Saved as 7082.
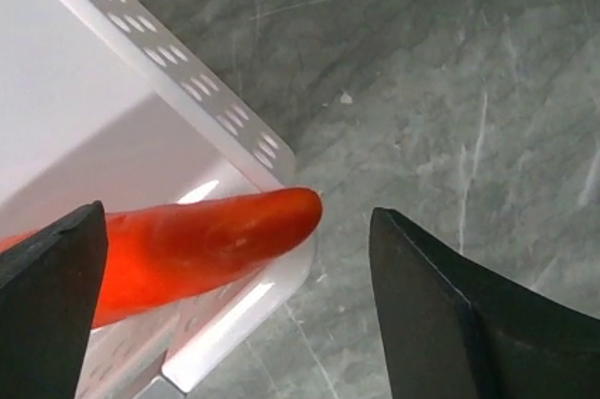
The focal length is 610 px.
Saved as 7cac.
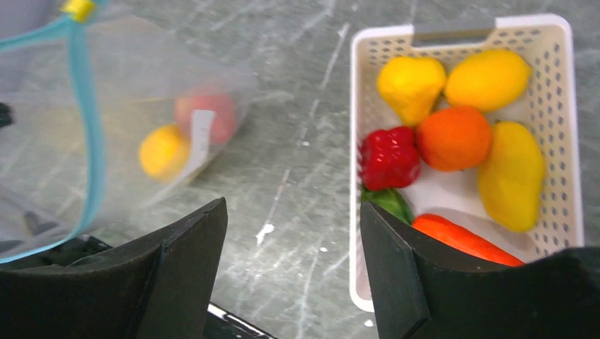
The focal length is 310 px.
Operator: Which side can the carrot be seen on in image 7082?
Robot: Left.
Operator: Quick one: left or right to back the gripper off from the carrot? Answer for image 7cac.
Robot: Left.
